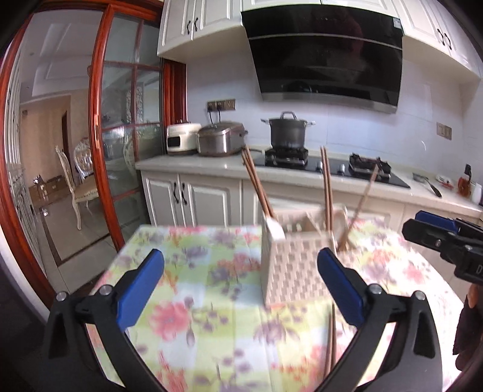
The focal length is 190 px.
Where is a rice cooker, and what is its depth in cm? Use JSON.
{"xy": [220, 139], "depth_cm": 104.9}
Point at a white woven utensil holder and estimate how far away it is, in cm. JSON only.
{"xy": [290, 265], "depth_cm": 23.2}
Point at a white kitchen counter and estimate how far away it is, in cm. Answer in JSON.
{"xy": [193, 164], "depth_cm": 94.0}
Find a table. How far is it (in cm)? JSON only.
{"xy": [193, 301], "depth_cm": 28.1}
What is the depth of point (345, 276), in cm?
7.7
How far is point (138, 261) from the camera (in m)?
0.37
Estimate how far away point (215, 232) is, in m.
0.50
